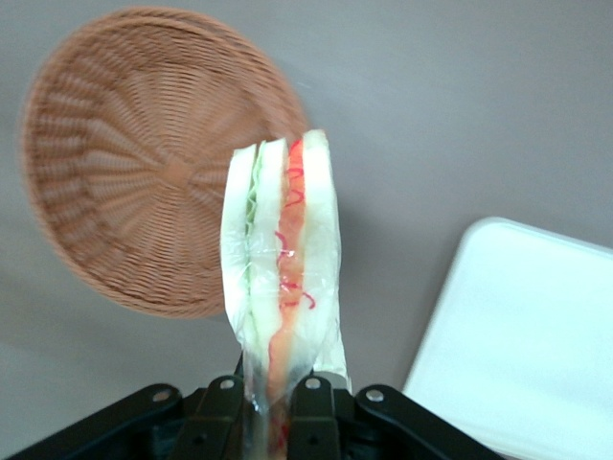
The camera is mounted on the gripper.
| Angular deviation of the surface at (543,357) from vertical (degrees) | 90 |
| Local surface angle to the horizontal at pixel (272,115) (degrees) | 59 |
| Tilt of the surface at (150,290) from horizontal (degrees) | 57 |
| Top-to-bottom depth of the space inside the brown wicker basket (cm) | 4.8 |
